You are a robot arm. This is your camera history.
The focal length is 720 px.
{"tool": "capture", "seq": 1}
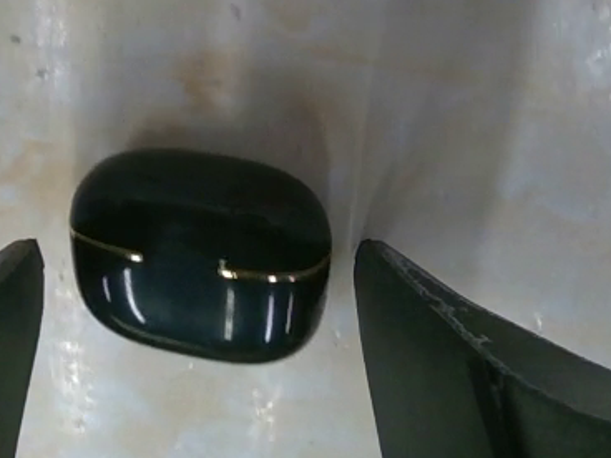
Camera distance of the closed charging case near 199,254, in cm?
13.5 cm

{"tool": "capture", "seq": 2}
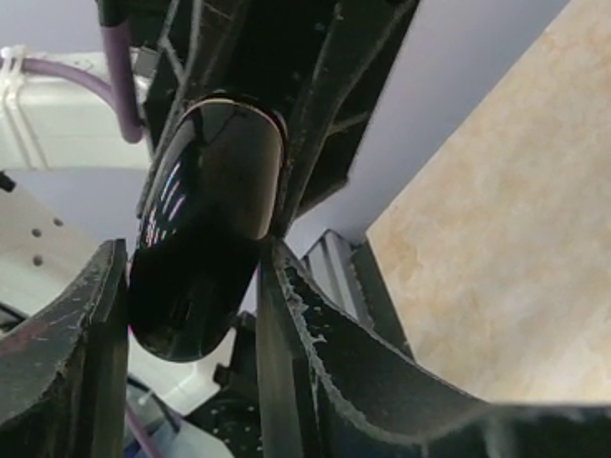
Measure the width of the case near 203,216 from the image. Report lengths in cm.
2.1 cm

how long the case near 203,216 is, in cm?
4.9 cm

